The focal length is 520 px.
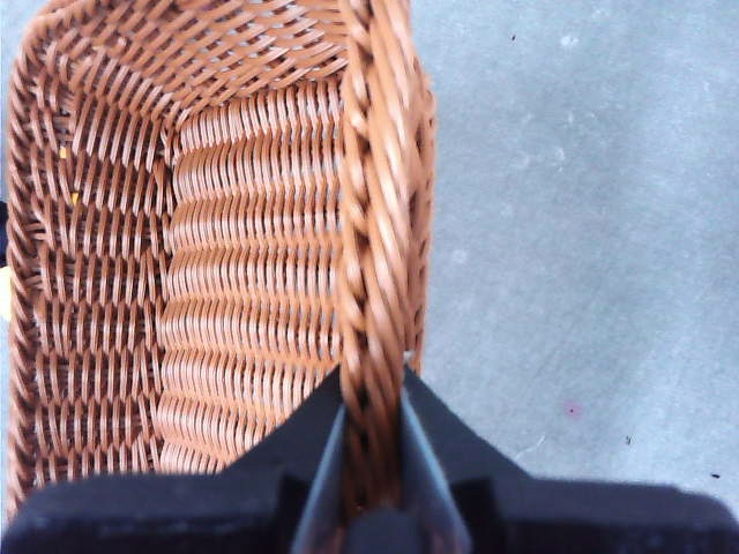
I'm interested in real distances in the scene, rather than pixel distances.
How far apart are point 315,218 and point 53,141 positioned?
0.13 meters

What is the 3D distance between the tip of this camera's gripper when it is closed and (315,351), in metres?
0.06

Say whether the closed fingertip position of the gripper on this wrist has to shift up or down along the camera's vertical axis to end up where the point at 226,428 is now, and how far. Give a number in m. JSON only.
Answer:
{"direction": "down", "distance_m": 0.037}

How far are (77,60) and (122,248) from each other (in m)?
0.08

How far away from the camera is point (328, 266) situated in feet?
0.64

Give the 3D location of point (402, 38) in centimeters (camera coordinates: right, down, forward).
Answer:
(0.5, -5.0, 11.1)

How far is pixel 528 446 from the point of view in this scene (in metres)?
0.34

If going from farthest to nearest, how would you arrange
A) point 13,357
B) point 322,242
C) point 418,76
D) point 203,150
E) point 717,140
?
point 717,140 > point 203,150 > point 13,357 > point 322,242 > point 418,76

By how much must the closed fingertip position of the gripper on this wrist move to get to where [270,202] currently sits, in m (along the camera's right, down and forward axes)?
(-0.045, -0.057, 0.086)

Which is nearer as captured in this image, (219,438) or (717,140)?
(219,438)

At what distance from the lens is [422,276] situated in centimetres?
14.3

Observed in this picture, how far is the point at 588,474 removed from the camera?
0.33m

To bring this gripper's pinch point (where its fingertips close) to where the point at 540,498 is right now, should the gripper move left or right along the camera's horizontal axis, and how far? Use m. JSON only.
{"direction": "right", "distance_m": 0.018}

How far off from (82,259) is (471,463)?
0.708 ft

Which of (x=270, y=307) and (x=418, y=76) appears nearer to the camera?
(x=418, y=76)

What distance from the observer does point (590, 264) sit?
1.153 ft

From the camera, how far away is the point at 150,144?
25.6cm

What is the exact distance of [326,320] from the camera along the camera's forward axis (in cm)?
19.0

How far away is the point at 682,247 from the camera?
1.132 ft

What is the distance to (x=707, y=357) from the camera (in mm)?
330

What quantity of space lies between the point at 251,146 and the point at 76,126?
0.260ft

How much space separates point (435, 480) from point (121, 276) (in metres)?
0.21

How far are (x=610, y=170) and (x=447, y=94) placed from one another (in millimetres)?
129

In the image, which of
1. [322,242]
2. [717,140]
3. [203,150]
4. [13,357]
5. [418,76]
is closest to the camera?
[418,76]

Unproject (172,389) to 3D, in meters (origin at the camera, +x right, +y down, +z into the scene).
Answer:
(-0.094, 0.052, 0.239)

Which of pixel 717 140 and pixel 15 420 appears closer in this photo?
pixel 15 420

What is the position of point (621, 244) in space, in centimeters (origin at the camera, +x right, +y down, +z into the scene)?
(16.3, -2.1, 35.1)
